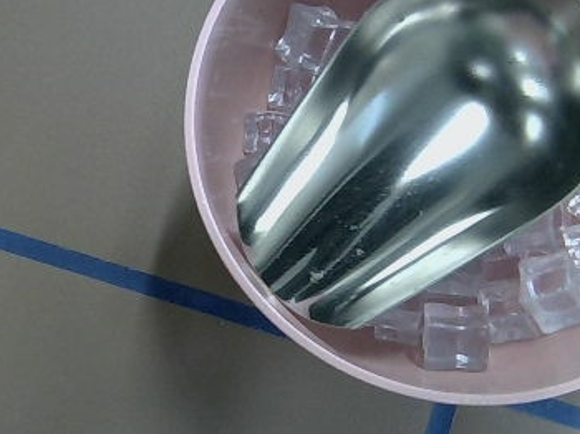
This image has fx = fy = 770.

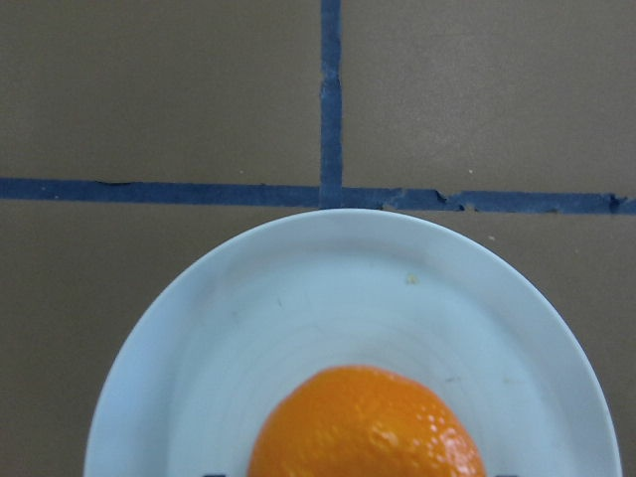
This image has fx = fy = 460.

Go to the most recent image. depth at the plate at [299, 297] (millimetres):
190
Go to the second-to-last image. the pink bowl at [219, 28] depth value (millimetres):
298
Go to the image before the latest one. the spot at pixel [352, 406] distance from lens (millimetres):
355
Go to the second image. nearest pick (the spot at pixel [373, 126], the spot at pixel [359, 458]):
spot at pixel [359, 458]
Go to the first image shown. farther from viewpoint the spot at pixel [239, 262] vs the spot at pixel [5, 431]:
spot at pixel [5, 431]
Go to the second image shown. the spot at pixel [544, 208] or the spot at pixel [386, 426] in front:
spot at pixel [386, 426]
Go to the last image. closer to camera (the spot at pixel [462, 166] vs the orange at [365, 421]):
orange at [365, 421]
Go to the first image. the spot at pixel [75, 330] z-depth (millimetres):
350
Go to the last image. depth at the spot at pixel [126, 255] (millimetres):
197
